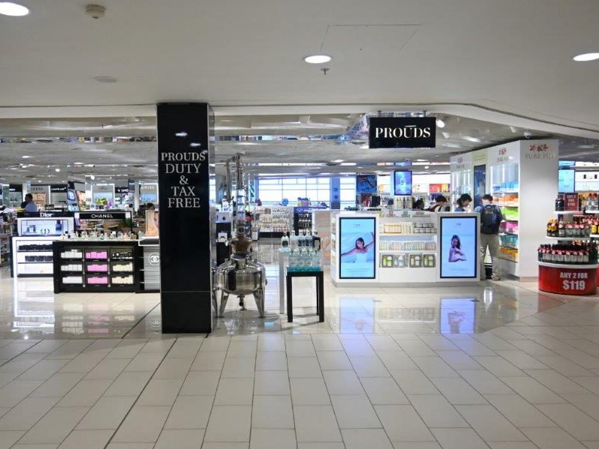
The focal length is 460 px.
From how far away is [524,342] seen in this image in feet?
18.5

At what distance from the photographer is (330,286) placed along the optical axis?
9166mm

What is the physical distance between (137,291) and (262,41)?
6.21m

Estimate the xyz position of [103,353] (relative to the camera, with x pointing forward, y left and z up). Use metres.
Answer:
(5.08, 2.21, -1.46)

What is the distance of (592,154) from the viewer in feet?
43.6

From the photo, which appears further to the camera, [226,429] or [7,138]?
[7,138]

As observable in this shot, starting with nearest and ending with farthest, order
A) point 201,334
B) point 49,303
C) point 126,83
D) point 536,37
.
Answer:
1. point 536,37
2. point 126,83
3. point 201,334
4. point 49,303

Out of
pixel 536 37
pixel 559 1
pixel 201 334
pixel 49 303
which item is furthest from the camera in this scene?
pixel 49 303

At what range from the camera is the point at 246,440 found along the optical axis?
3.27m

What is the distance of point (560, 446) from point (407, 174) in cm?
1479

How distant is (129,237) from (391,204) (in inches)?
237

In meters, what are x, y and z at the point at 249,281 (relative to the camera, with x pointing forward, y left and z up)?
(6.39, 0.70, -0.79)

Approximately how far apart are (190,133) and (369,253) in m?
4.52

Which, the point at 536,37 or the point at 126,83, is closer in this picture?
the point at 536,37

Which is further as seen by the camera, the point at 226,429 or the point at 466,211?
the point at 466,211

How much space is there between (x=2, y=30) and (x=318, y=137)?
22.9ft

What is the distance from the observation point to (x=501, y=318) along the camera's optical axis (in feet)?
22.2

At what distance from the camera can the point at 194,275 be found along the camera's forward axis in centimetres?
602

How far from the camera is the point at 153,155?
1328 cm

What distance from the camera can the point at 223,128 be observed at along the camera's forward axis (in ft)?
28.2

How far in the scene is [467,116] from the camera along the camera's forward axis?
742cm

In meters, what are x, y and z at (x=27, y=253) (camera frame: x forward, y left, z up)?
(10.42, 6.36, -0.69)

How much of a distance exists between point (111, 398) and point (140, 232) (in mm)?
5420
